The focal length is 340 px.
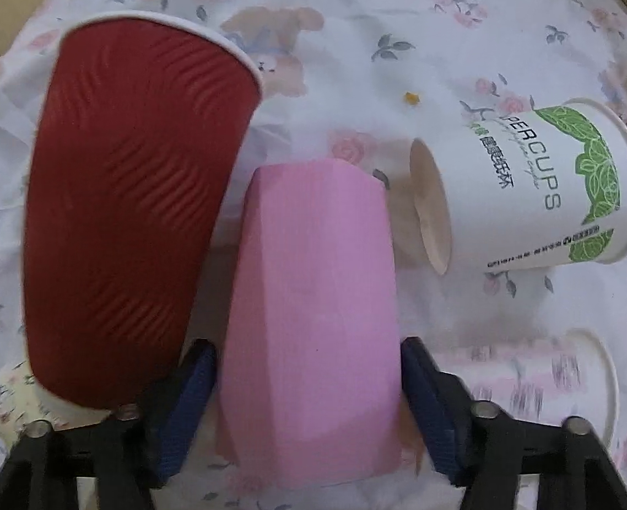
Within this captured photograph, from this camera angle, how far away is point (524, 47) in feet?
0.480

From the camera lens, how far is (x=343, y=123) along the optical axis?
142mm

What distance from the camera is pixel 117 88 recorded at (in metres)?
0.070

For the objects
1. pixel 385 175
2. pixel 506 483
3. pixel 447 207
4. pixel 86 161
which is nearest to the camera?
pixel 506 483

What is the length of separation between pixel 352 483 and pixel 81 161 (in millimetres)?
168

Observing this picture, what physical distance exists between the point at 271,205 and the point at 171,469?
0.262 feet

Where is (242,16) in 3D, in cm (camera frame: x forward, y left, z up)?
(14.3, 3.7, 12.5)

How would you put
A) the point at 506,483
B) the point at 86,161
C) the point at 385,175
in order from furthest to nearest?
1. the point at 385,175
2. the point at 86,161
3. the point at 506,483

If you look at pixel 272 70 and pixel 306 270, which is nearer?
pixel 306 270

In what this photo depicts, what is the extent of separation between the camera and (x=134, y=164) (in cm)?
7.9

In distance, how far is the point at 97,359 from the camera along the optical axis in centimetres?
8.3

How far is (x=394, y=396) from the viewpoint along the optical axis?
95 millimetres

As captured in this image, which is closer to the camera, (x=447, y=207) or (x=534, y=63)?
(x=447, y=207)

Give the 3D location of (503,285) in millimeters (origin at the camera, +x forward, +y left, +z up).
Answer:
(136, -86, -14)

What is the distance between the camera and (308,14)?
5.68 inches

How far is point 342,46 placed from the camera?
0.145 m

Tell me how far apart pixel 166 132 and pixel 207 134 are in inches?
0.56

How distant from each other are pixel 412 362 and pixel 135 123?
4.12 inches

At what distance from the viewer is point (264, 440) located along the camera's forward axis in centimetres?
8.8

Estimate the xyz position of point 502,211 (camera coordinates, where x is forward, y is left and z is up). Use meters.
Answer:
(0.090, -0.056, 0.013)

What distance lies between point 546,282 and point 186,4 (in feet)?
0.771

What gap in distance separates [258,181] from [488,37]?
16.2 centimetres

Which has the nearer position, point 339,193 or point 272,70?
point 339,193
